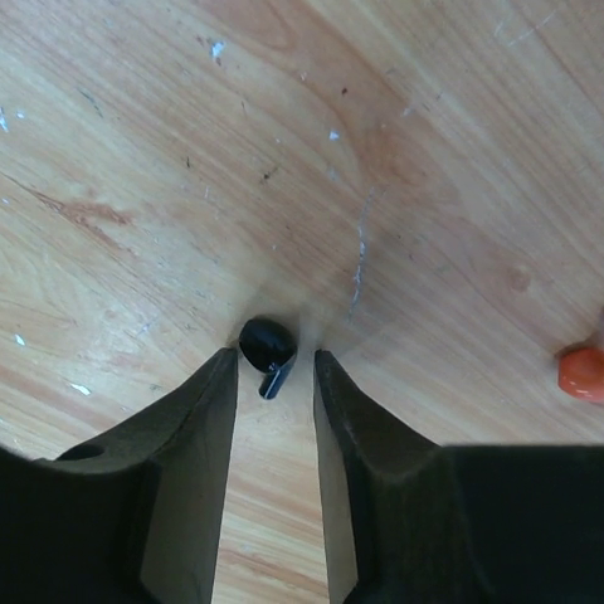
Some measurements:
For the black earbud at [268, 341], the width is 1.5 centimetres.
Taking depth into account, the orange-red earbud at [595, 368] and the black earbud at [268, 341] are 9.4 centimetres apart.
